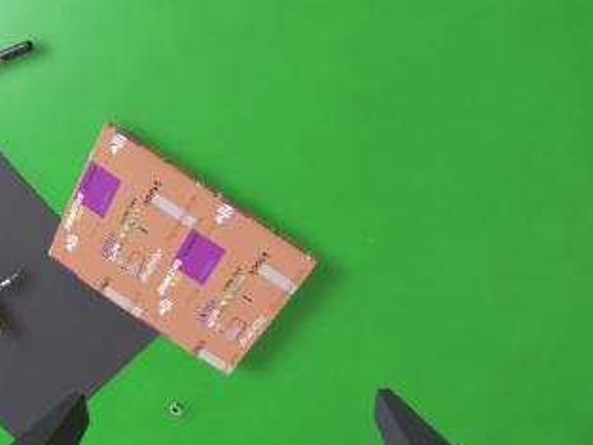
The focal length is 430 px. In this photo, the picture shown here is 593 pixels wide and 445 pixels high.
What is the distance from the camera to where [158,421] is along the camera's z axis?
35.1 centimetres

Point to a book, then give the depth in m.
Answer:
(177, 250), 0.287 m

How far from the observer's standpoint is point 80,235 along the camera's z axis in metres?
0.288

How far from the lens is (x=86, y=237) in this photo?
11.36 inches

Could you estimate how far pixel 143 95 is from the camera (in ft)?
0.884

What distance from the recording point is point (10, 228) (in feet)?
0.995

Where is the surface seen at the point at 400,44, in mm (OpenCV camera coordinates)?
(67, -113, 252)

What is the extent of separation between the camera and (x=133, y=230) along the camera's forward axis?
0.933ft

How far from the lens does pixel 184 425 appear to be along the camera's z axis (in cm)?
35.0

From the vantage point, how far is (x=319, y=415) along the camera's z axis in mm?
336

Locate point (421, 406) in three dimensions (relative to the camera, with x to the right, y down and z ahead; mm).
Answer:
(107, 152, 328)
